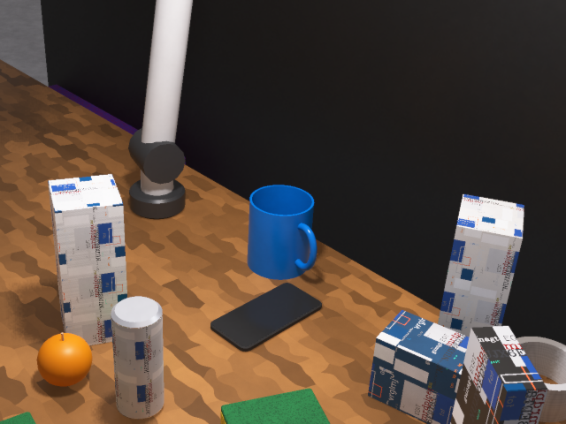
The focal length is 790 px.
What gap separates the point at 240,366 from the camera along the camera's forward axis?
95.8 centimetres

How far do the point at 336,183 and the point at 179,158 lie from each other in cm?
39.7

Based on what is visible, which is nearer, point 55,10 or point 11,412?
point 11,412

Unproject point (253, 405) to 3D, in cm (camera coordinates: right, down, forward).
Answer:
(-3.2, 21.3, 86.5)

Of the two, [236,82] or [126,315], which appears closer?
[126,315]

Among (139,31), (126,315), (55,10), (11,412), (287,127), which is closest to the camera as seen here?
(126,315)

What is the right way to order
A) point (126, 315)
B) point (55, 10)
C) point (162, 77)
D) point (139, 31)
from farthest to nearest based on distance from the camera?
point (55, 10)
point (139, 31)
point (162, 77)
point (126, 315)

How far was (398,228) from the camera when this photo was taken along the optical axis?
1434 mm

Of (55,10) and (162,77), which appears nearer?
(162,77)

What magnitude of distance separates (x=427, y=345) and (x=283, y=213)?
36.7 cm

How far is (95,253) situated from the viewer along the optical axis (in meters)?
0.91

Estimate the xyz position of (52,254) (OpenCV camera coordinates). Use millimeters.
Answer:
(-334, 62, 1145)

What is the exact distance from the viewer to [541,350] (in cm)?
96.1

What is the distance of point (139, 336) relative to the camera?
81.0 centimetres

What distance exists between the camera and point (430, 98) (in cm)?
129.2

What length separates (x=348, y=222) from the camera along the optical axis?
1.52 meters

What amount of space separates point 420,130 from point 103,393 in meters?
0.70

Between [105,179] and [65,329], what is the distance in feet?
0.64

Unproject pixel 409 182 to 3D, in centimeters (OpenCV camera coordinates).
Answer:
(22.1, -5.2, 138.1)

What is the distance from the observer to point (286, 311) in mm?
1046

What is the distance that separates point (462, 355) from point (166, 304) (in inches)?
15.91

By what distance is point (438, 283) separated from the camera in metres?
1.40

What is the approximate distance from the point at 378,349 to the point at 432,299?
0.56 metres
